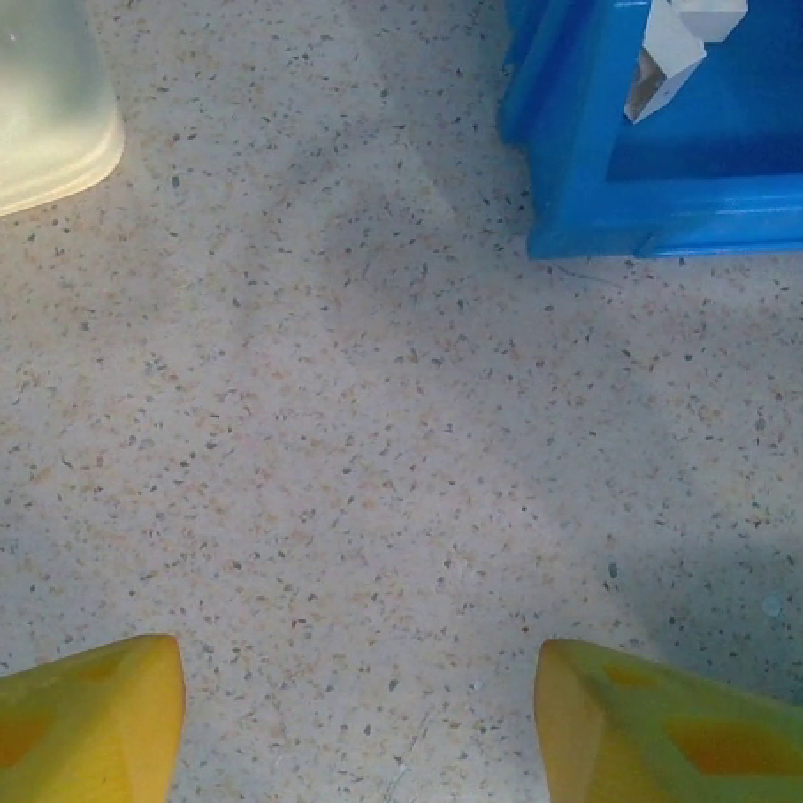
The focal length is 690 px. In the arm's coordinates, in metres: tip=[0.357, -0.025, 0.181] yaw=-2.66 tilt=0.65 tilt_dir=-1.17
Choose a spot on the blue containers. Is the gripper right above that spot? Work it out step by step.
Blue containers: pixel (704, 221)
Going straight down, the gripper lands at: (332, 591)
Error right in the picture ≈ 0.125 m
Error up in the picture ≈ 0.127 m
Picture right, in the arm's axes = (cos(yaw), sin(yaw)) = (cos(-2.66), sin(-2.66)) = (-0.886, -0.463)
Picture up, in the arm's axes = (-sin(yaw), cos(yaw)) = (0.463, -0.886)
Move = error right × picture right + error up × picture up = 0.125 × (-0.886, -0.463) + 0.127 × (0.463, -0.886) = (-0.052, -0.170) m
Target = tip + move = (0.357, -0.025) + (-0.052, -0.170) = (0.305, -0.195) m
Length of the move = √((-0.052)² + (-0.170)²) = 0.178 m
Lined up (within 0.02 m)? 0.178 ≥ 0.02, so no
